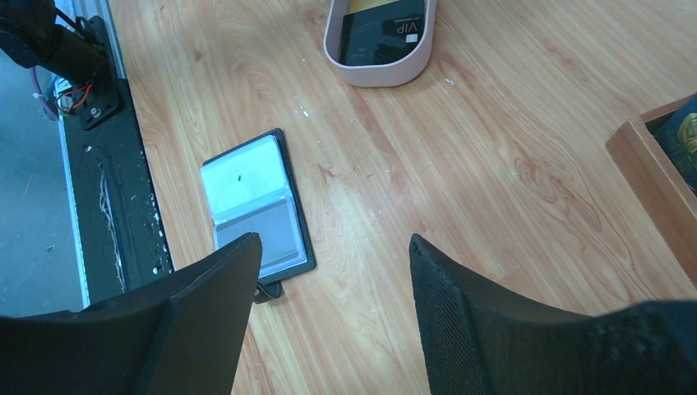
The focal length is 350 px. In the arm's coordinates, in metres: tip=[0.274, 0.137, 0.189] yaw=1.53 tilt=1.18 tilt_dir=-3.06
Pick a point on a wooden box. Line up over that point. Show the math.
Wooden box: pixel (666, 197)
Where the gripper would land: (397, 274)
Offset right in the image ≈ 0.187 m
Offset up in the image ≈ 0.043 m
Image right, in the arm's axes = (cos(yaw), sin(yaw)) = (cos(1.53), sin(1.53)) = (0.041, 0.999)
Image up, in the arm's axes = (-sin(yaw), cos(yaw)) = (-0.999, 0.041)
Move = offset right × image right + offset up × image up = 0.187 × (0.041, 0.999) + 0.043 × (-0.999, 0.041) = (-0.035, 0.189) m
Goal = tip + move = (0.274, 0.137) + (-0.035, 0.189) = (0.239, 0.326) m
Distance to move = √((-0.035)² + 0.189²) = 0.192 m
Lined up already (within 0.02 m)? 0.192 ≥ 0.02, so no
